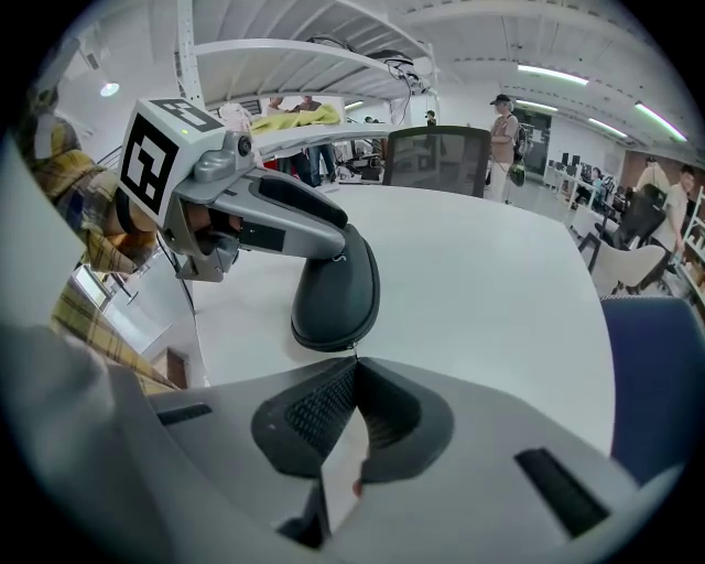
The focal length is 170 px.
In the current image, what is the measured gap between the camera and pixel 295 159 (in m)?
1.785

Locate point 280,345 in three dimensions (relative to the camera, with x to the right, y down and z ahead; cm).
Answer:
(-7.8, 7.1, 15.4)

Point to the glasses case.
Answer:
[334, 292]

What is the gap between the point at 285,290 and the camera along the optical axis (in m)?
0.216

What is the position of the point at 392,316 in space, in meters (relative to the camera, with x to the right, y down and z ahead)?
(0.037, 0.042, 0.164)

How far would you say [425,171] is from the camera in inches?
26.03

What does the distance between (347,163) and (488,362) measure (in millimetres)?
1503

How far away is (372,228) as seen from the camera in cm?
30.8

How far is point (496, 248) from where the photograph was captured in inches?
8.44

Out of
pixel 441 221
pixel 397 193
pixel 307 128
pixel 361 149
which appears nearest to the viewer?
pixel 441 221

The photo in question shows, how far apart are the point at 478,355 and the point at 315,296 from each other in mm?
146

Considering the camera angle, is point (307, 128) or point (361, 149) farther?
point (361, 149)

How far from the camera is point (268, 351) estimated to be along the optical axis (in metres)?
0.149

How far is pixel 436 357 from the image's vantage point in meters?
0.126

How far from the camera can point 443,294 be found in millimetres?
173

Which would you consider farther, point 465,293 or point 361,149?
point 361,149

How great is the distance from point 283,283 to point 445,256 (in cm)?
23.5

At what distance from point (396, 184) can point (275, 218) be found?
822 millimetres
